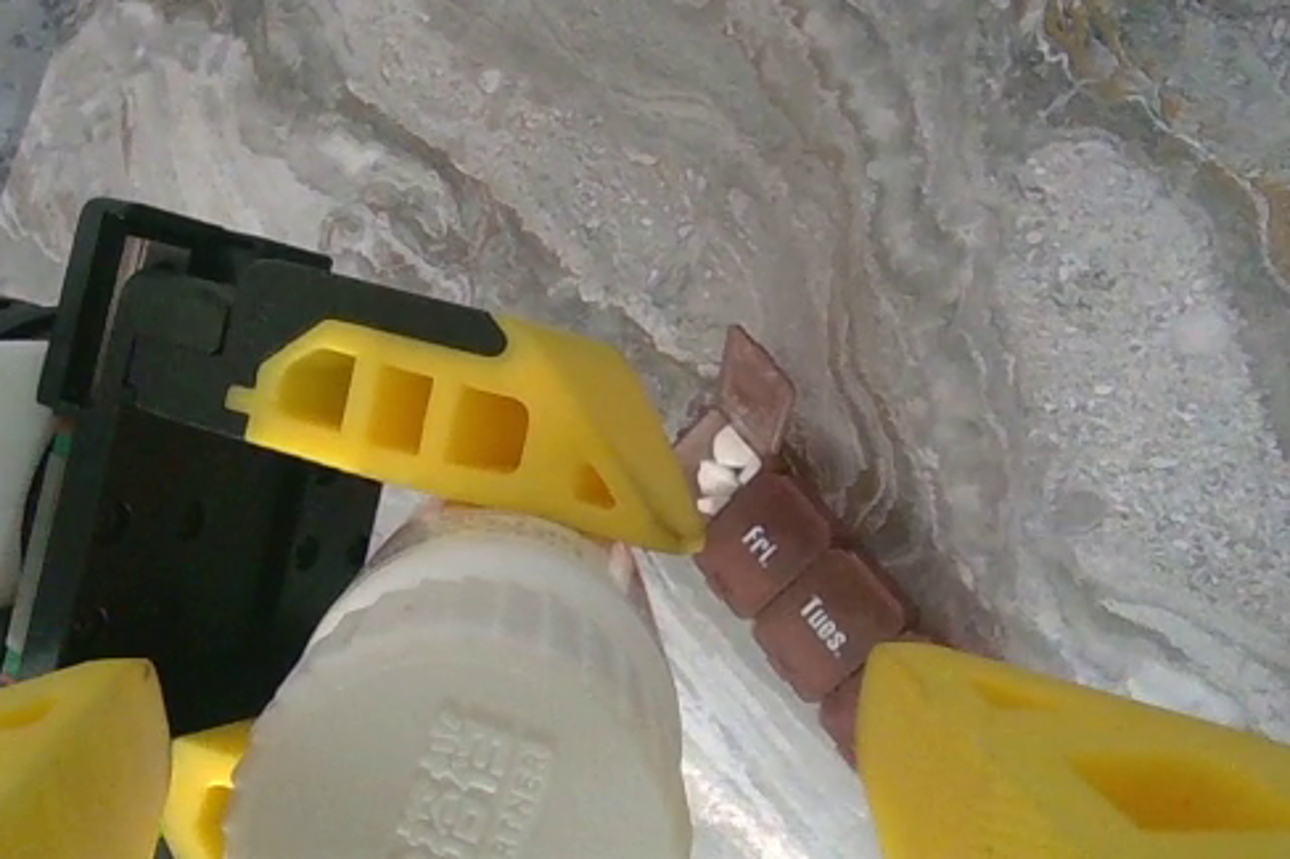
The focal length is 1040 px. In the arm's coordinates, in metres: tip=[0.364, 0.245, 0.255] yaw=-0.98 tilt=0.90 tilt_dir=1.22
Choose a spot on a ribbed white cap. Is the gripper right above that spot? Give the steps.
Ribbed white cap: pixel (458, 759)
Going straight down, the gripper lands at: (512, 701)
Offset right in the picture ~ -0.001 m
Offset up in the picture ~ -0.004 m
Picture right, in the arm's axes = (cos(yaw), sin(yaw)) = (cos(-0.98), sin(-0.98)) = (0.557, -0.830)
Picture up, in the arm's axes = (-sin(yaw), cos(yaw)) = (0.830, 0.557)
Move = offset right * picture right + offset up * picture up = -0.001 * (0.557, -0.830) + (-0.004) * (0.830, 0.557) = (-0.004, -0.001) m
Goal = tip + move = (0.364, 0.245) + (-0.004, -0.001) = (0.360, 0.244) m
Length of the move = sqrt((-0.004)**2 + (-0.001)**2) = 0.004 m
Lined up (within 0.02 m)? 0.004 < 0.02, so yes
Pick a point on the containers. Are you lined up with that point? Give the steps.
Containers: pixel (794, 561)
Going straight down, the gripper lands at: (512, 701)
Offset right in the picture ~ -0.057 m (as if seen from straight overhead; perspective puts the point's pixel right of the landing spot)
Offset up in the picture ~ 0.010 m
Picture right, in the arm's axes = (cos(yaw), sin(yaw)) = (cos(-0.98), sin(-0.98)) = (0.557, -0.830)
Picture up, in the arm's axes = (-sin(yaw), cos(yaw)) = (0.830, 0.557)
Move = offset right * picture right + offset up * picture up = -0.057 * (0.557, -0.830) + 0.010 * (0.830, 0.557) = (-0.023, 0.053) m
Goal = tip + move = (0.364, 0.245) + (-0.023, 0.053) = (0.341, 0.298) m
Length of the move = sqrt((-0.023)**2 + 0.053**2) = 0.058 m
Lined up (within 0.02 m)? 0.058 >= 0.02, so no
